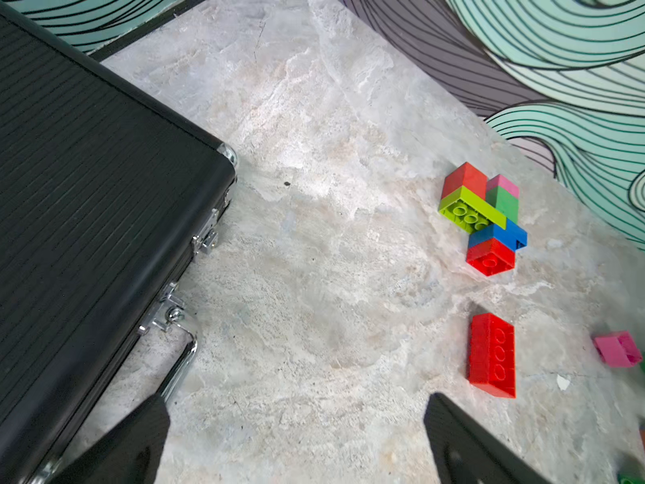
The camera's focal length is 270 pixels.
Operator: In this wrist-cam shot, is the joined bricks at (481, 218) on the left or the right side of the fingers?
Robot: right
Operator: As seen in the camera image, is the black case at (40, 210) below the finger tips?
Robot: no
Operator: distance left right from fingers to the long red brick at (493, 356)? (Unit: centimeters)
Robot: right by 18.4 cm
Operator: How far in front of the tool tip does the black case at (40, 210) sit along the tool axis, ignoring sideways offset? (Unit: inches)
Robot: 2.5 in
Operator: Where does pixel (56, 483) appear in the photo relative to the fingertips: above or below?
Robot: below
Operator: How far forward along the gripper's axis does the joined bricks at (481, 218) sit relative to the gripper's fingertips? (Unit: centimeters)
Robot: 23.0 cm
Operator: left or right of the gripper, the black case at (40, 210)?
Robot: left
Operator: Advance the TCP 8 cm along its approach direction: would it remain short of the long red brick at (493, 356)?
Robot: yes
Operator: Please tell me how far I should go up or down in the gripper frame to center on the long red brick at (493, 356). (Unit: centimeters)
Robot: down by 11.1 cm
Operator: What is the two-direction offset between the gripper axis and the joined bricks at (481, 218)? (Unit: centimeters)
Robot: right by 21.3 cm, down by 2.5 cm
